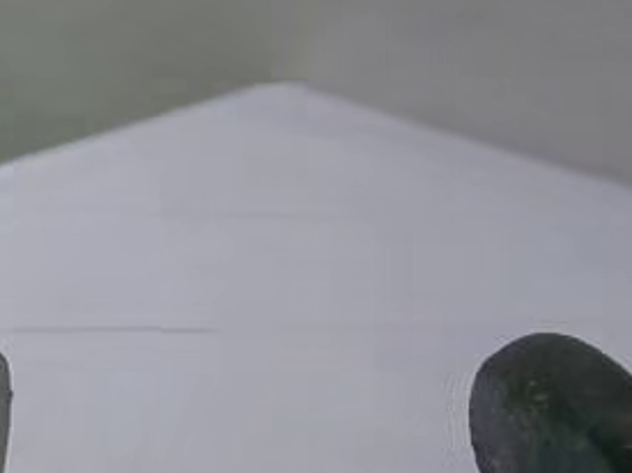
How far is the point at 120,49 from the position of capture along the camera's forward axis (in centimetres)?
82.4

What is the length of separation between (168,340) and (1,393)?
0.244 meters

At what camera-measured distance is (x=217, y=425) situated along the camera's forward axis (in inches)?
11.59

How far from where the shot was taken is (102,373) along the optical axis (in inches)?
12.09

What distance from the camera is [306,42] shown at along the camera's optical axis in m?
0.833

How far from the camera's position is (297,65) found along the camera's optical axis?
83.2cm

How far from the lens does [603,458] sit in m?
0.078

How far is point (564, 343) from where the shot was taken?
99 mm

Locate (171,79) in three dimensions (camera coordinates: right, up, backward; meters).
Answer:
(-0.129, 0.138, -0.824)

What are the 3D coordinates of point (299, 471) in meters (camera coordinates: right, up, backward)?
(-0.005, -0.072, -0.282)

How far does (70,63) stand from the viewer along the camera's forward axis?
0.835 meters

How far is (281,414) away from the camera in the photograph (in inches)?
12.20

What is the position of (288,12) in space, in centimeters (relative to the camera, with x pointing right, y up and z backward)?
(-2.7, 19.1, -82.8)
